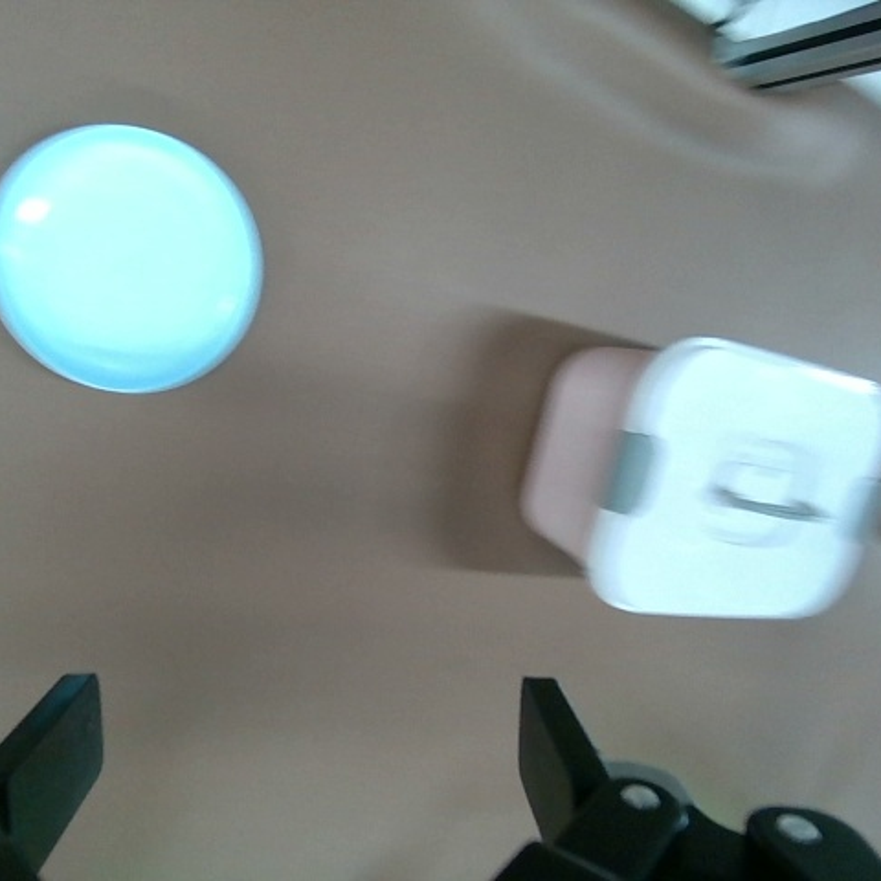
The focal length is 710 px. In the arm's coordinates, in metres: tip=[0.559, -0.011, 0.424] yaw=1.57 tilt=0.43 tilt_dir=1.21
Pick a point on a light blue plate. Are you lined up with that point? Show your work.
Light blue plate: at (122, 256)
Where the gripper would land: (121, 413)
Offset right in the picture ≈ 0.010 m
Offset up in the picture ≈ 0.117 m
Picture right, in the arm's axes = (cos(yaw), sin(yaw)) = (cos(1.57), sin(1.57)) = (0.001, 1.000)
Picture up, in the arm's axes = (-sin(yaw), cos(yaw)) = (-1.000, 0.001)
Move = offset right × picture right + offset up × picture up = 0.010 × (0.001, 1.000) + 0.117 × (-1.000, 0.001) = (-0.117, 0.010) m
Goal = tip + move = (0.559, -0.011) + (-0.117, 0.010) = (0.442, -0.001) m
Distance to move = √((-0.117)² + 0.010²) = 0.117 m
Lined up (within 0.02 m)? 0.117 ≥ 0.02, so no
